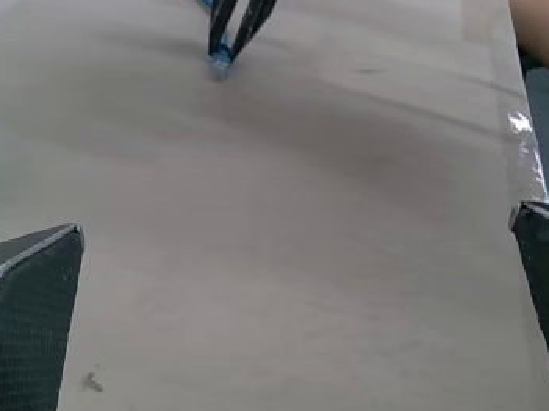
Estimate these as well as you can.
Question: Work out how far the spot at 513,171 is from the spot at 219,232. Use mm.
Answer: 178 millimetres

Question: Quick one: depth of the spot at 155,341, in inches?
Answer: 9 inches

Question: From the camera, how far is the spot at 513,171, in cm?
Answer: 35 centimetres

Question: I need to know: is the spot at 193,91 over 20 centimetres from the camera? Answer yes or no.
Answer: Yes

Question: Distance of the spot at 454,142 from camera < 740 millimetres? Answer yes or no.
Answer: Yes

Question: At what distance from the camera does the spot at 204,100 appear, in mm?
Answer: 358 millimetres

